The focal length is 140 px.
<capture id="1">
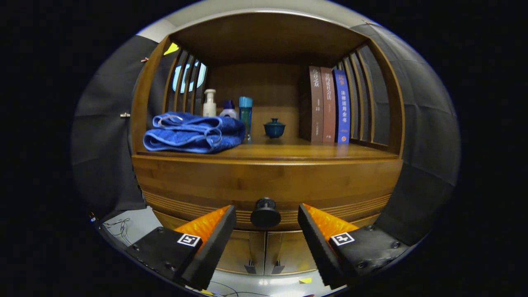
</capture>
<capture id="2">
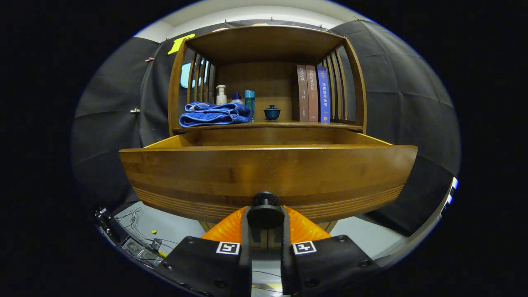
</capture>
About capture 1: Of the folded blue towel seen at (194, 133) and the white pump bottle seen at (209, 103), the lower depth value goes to the folded blue towel.
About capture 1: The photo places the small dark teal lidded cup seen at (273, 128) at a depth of 397 millimeters.
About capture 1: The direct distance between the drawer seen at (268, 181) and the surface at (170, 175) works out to 157 millimeters.
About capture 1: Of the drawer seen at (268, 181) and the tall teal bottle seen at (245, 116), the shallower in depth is the drawer.
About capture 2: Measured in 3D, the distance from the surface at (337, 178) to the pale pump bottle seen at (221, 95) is 531 millimeters.
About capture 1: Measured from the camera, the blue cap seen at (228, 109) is 391 millimeters away.
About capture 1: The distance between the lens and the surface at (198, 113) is 439 millimeters.
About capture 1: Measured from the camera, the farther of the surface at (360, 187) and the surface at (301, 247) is the surface at (301, 247).
